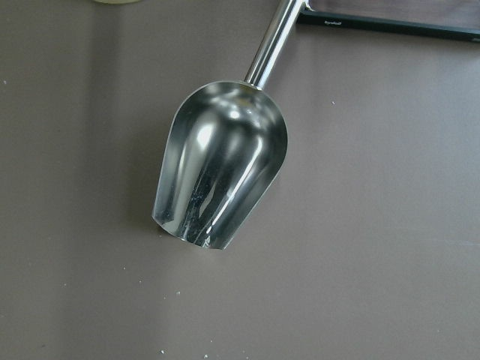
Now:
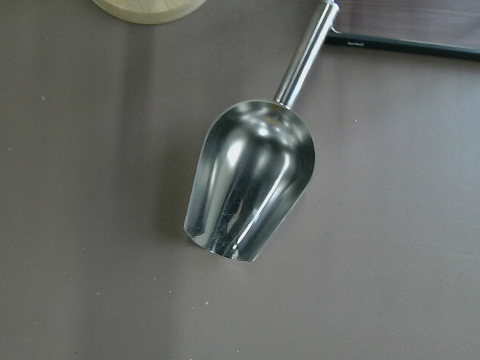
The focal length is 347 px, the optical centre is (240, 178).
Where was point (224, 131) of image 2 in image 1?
[194, 114]
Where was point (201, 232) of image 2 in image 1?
[170, 219]
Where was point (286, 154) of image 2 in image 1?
[258, 138]
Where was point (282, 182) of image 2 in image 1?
[254, 166]
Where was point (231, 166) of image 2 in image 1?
[201, 150]
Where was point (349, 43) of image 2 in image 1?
[326, 22]
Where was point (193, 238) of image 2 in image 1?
[163, 226]
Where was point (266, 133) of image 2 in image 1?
[238, 115]
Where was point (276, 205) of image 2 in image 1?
[249, 190]
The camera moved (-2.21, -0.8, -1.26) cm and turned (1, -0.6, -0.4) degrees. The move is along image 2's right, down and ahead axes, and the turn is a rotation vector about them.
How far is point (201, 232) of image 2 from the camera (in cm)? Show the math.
Match in image 1: (170, 219)
Lens distortion: small
Without the rotation = (170, 219) rotated by (-1, 0.6, 0.4) degrees = (173, 225)
Disparity in x = 173 - 201 = -28 px
Pixels from centre = 173 - 240 = -67 px
Depth = (focal length · move right - pixels from centre · move ahead) / disparity = (347 · (-2.21) - (-67) · (-1.26)) / (-28) = (-766.87 - 84.42) / (-28) = -851.29 / (-28) = 30.4 cm
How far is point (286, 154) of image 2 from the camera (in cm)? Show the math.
Match in image 1: (258, 138)
Lens distortion: small
Without the rotation = (258, 138) rotated by (-1, 0.6, 0.4) degrees = (262, 144)
Disparity in x = 262 - 286 = -24 px
Pixels from centre = 262 - 240 = 22 px
Depth = (focal length · move right - pixels from centre · move ahead) / disparity = (347 · (-2.21) - 22 · (-1.26)) / (-24) = (-766.87 - (-27.72)) / (-24) = -739.15 / (-24) = 30.8 cm
